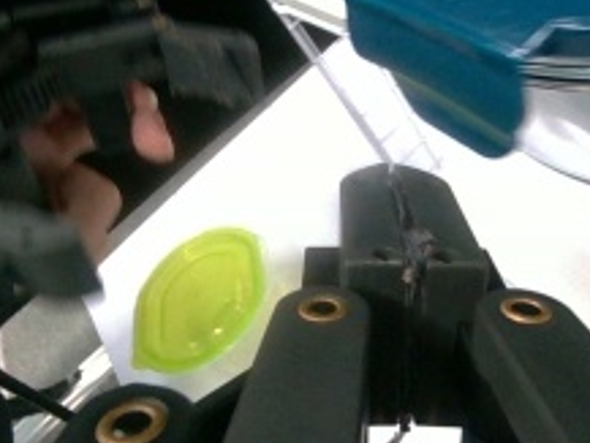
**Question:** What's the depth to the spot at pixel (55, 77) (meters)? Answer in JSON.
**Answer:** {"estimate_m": 0.217}

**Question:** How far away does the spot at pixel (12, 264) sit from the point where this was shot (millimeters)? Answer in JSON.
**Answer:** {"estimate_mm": 164}

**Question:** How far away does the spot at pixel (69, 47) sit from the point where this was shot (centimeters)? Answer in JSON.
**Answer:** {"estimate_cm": 21.6}

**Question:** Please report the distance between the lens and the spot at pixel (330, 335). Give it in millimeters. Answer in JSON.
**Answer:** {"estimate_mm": 68}

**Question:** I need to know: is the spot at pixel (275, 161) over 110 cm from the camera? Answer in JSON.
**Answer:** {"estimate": false}

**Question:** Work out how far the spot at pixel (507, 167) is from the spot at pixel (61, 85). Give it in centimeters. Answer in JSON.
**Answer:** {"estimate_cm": 27.8}

